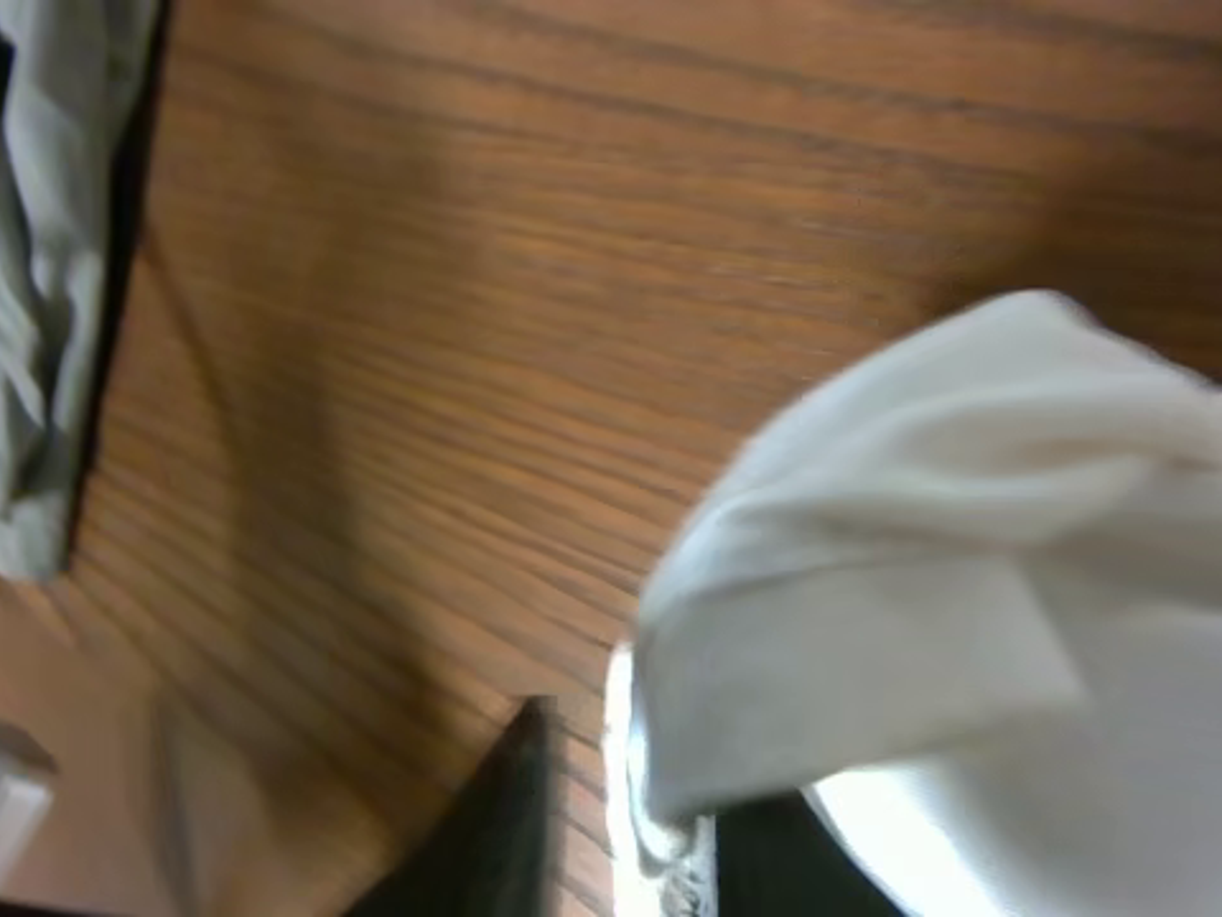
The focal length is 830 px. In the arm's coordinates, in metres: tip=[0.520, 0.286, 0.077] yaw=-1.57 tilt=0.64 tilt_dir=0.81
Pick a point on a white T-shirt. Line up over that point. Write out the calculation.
White T-shirt: at (1149, 587)
Spot straight below the gripper: (828, 625)
Offset right in the image ≈ 0.055 m
Offset up in the image ≈ 0.014 m
Image right, in the arm's axes = (cos(yaw), sin(yaw)) = (cos(-1.57), sin(-1.57)) = (0.001, -1.000)
Image up, in the arm's axes = (-sin(yaw), cos(yaw)) = (1.000, 0.001)
Move = offset right * image right + offset up * image up = 0.055 * (0.001, -1.000) + 0.014 * (1.000, 0.001) = (0.014, -0.055) m
Target = tip + move = (0.520, 0.286) + (0.014, -0.055) = (0.534, 0.231) m
Distance to move = sqrt(0.014^2 + (-0.055)^2) = 0.057 m
Lined up to begin with (within 0.02 m)? 0.057 >= 0.02, so no
